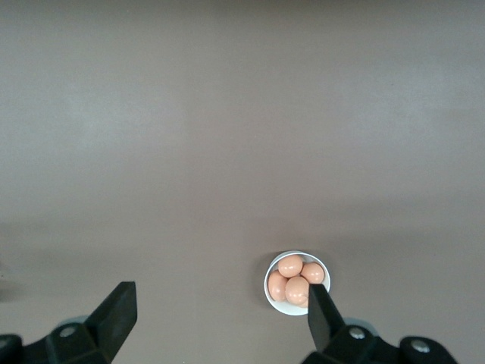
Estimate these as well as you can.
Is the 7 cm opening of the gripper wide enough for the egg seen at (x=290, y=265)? Yes
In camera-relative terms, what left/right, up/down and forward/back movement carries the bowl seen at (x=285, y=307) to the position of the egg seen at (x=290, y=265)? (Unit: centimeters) 1 cm right / 8 cm up / 1 cm back
